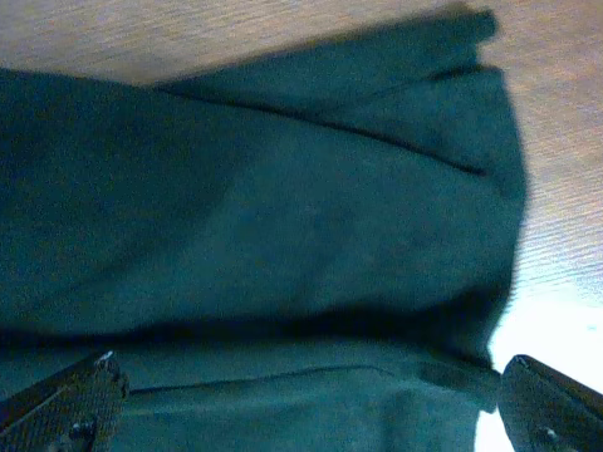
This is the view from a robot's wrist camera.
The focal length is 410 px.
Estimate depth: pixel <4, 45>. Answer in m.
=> ~0.210 m.
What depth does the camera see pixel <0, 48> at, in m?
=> ~0.210 m.
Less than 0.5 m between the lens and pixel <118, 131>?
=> Yes.
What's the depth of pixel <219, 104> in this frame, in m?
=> ~0.206 m.
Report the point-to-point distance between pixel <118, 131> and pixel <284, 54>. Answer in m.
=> ~0.093 m.
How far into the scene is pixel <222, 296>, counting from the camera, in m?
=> ~0.213 m.
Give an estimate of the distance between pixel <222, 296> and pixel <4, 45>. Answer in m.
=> ~0.170 m.
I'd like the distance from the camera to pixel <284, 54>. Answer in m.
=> ~0.208 m.
